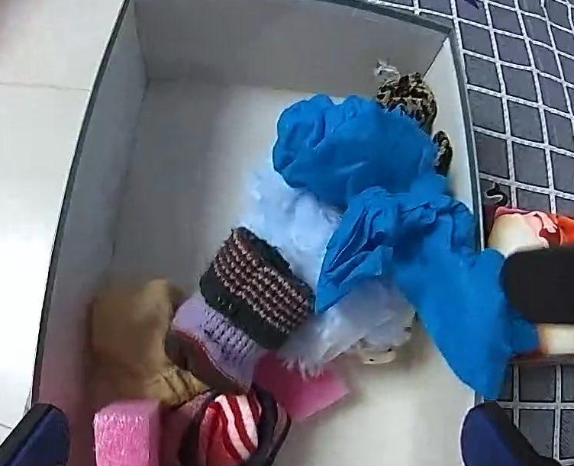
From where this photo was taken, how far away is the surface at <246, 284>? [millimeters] approximately 206 mm
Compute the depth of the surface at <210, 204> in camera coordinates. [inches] approximately 12.1 in
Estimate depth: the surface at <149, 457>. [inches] approximately 6.5 in
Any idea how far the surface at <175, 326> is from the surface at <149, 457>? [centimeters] approximately 6.4 cm
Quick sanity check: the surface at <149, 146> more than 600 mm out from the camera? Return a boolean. false
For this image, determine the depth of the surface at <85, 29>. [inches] approximately 40.3 in
